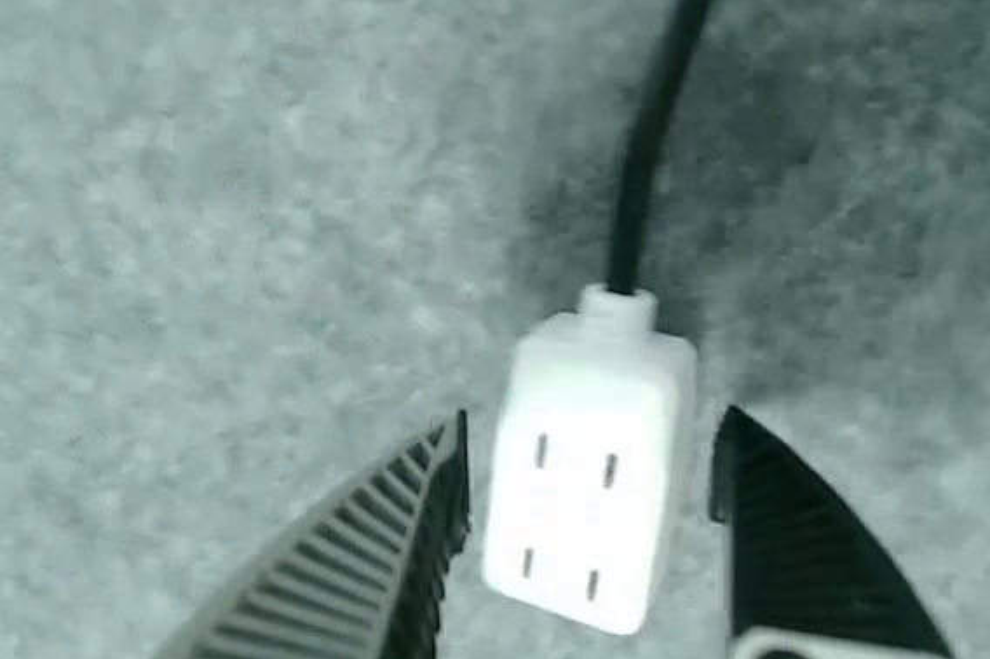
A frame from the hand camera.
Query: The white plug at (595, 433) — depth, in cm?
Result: The depth is 12.9 centimetres.
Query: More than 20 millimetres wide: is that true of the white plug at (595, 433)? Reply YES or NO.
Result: YES
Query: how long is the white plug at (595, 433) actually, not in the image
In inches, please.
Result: Maybe 2.3 inches.
